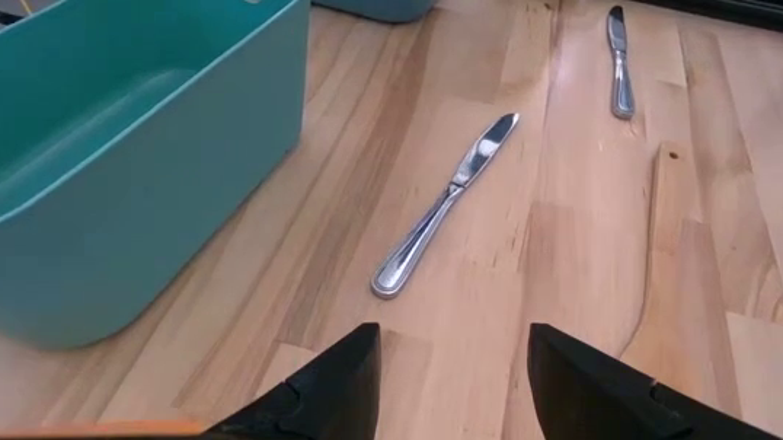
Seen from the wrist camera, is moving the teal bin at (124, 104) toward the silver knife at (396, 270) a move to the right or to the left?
Right
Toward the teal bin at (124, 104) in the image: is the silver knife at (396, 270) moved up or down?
Up
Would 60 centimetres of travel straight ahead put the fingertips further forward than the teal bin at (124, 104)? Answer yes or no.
Yes
